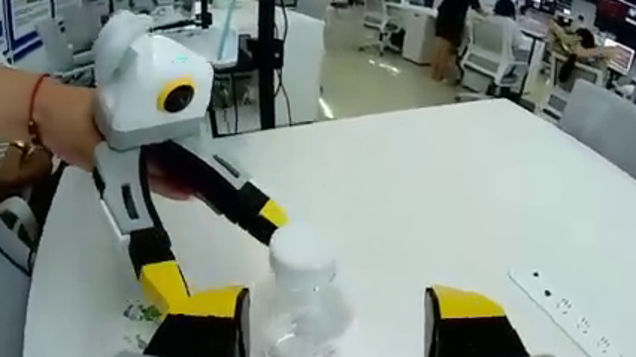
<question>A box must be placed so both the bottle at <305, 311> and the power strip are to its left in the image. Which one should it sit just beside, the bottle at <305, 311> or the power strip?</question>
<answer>The power strip</answer>
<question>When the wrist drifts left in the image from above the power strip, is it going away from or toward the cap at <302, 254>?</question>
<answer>Toward</answer>
